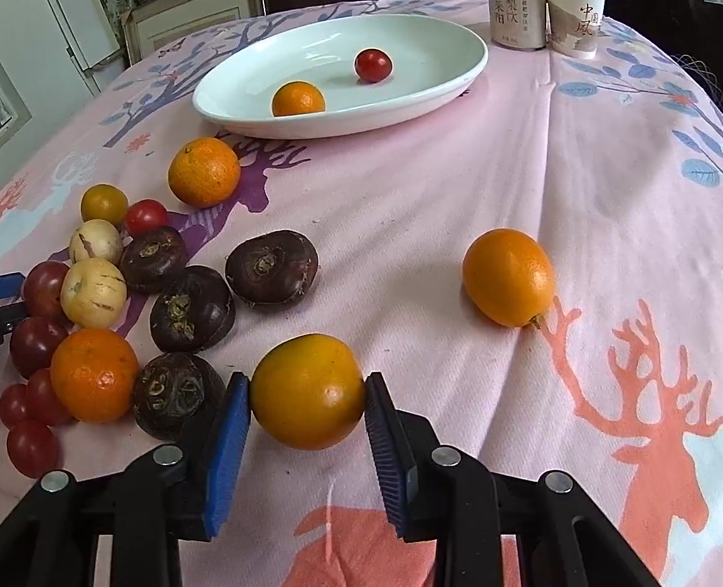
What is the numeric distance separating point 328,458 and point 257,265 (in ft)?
0.298

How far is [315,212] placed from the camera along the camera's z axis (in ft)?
0.707

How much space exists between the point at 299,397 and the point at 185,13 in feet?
4.854

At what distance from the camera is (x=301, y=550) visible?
0.111 meters

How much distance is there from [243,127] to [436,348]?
0.187m

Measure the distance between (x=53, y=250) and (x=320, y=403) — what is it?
288 mm

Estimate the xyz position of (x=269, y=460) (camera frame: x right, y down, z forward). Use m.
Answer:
(-0.033, 0.063, 0.133)

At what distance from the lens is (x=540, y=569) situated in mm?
53

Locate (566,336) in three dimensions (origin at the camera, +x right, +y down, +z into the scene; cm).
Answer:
(8.7, 1.8, 14.7)

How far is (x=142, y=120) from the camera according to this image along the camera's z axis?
0.358 meters

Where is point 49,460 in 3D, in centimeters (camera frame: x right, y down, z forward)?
(-14.6, 8.4, 12.8)

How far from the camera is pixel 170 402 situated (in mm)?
134

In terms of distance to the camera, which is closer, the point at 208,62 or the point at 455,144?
the point at 455,144

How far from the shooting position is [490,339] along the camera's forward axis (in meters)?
0.153

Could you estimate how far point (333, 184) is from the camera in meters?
0.228

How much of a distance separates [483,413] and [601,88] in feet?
1.011

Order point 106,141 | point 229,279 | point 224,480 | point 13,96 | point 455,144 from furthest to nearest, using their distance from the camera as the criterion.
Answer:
point 13,96 → point 106,141 → point 455,144 → point 229,279 → point 224,480

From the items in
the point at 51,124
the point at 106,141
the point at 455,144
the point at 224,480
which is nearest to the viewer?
the point at 224,480

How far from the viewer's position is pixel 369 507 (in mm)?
120

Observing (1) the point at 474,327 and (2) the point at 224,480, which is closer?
(2) the point at 224,480

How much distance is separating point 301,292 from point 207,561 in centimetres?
11.8

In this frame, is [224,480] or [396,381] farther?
[396,381]

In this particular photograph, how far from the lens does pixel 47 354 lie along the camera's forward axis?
153mm
